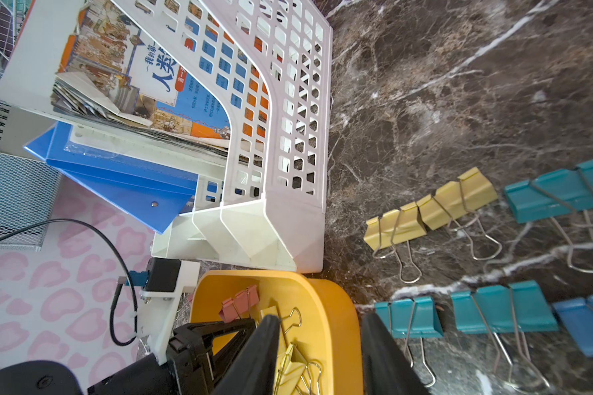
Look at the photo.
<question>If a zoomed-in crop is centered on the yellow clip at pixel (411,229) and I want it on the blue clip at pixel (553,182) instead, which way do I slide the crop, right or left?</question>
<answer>right</answer>
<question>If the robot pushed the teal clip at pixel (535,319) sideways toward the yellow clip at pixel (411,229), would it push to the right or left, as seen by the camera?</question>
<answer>left</answer>
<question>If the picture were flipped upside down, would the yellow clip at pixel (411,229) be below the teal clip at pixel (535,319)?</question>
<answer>yes</answer>
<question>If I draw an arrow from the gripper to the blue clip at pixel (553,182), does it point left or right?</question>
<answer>right</answer>
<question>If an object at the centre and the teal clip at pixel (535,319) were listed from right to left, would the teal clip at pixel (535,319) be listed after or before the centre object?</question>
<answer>before</answer>
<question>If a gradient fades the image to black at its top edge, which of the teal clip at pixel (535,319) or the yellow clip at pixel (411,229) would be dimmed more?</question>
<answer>the yellow clip</answer>
